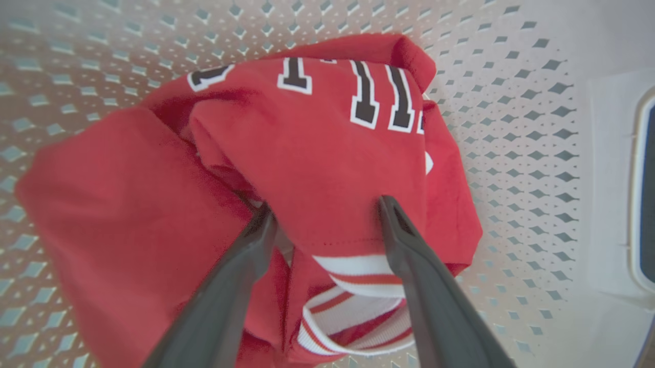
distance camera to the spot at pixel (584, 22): 10.7cm.
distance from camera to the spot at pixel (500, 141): 16.7cm.
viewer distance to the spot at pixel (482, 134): 17.6cm.
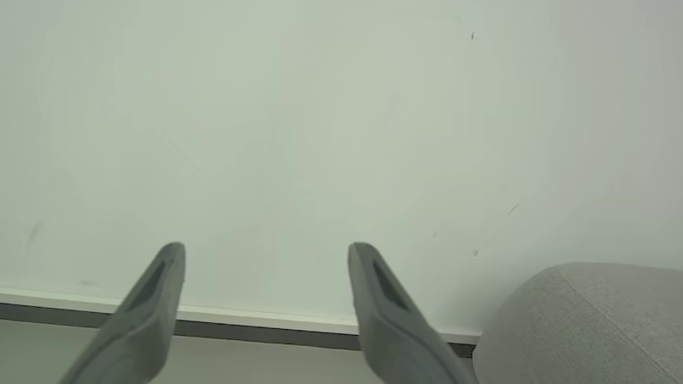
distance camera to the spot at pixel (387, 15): 59.2cm.
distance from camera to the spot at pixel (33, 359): 56.2cm.
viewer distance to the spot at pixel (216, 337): 73.2cm.
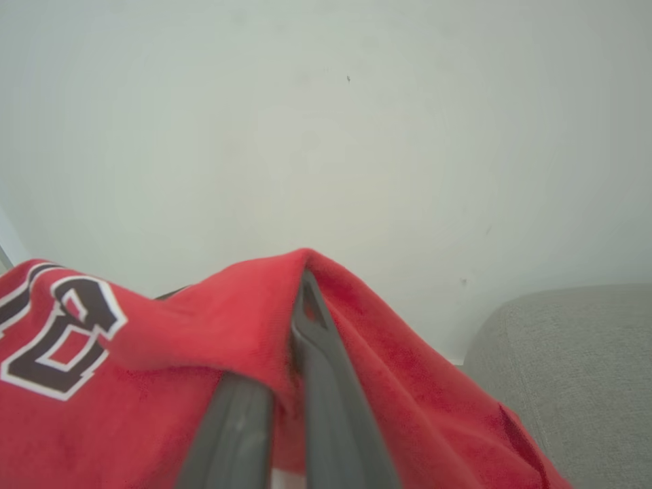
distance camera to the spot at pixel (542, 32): 40.6cm.
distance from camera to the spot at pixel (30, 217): 73.8cm.
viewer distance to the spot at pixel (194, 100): 53.6cm.
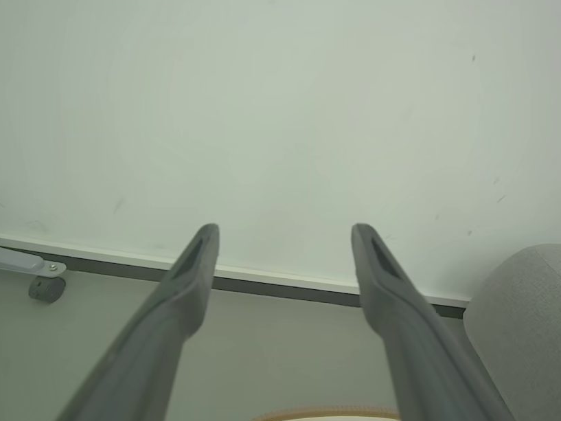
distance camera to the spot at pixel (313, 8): 53.3cm.
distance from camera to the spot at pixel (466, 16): 54.1cm.
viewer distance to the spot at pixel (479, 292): 66.3cm.
